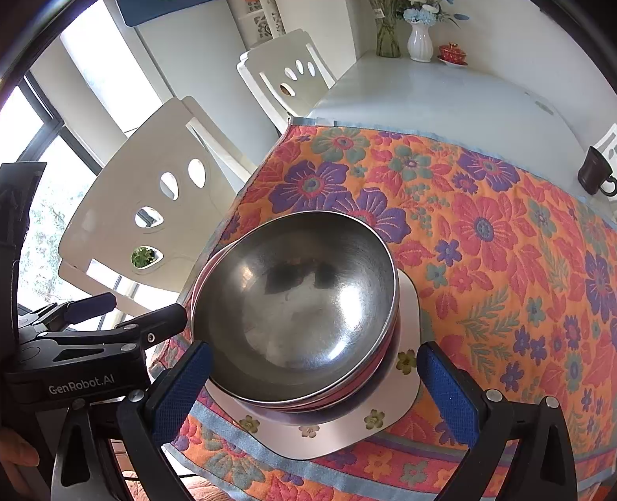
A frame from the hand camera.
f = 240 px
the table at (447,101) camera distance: 43.0 cm.
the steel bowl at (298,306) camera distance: 14.8 cm.
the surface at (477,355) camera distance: 18.2 cm.
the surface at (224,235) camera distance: 31.2 cm.
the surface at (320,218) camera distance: 15.2 cm.
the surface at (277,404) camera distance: 9.5 cm.
